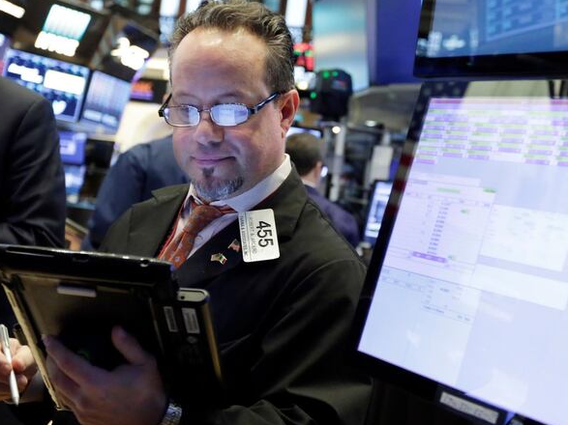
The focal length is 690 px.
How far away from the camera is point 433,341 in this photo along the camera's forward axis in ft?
2.88

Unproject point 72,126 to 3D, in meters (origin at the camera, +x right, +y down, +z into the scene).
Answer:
(-1.56, -0.64, 5.21)

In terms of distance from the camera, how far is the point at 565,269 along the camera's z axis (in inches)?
30.4

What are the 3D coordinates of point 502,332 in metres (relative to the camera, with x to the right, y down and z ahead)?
(0.26, 0.14, 0.81)

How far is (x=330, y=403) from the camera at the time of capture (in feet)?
3.77

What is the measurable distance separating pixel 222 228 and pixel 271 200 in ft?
0.38

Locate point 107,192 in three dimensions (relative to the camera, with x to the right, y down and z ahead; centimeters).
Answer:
(-89, -10, 357)

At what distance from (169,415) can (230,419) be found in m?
0.10

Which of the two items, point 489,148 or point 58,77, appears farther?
point 58,77

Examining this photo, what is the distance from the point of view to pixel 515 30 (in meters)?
0.98

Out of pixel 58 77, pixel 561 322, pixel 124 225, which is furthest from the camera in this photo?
pixel 58 77

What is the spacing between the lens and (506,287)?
821mm

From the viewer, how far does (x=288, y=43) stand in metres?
1.48

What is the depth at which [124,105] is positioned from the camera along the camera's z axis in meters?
5.71

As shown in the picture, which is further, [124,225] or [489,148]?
[124,225]

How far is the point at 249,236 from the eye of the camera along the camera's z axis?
4.40 ft

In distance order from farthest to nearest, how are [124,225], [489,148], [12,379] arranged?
[124,225], [12,379], [489,148]

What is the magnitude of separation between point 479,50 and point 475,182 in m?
0.21

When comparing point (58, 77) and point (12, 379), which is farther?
point (58, 77)

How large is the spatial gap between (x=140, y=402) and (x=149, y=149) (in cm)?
255

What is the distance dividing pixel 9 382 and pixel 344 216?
9.46 ft

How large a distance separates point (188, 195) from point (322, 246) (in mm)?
409

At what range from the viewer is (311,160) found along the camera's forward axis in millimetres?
3991
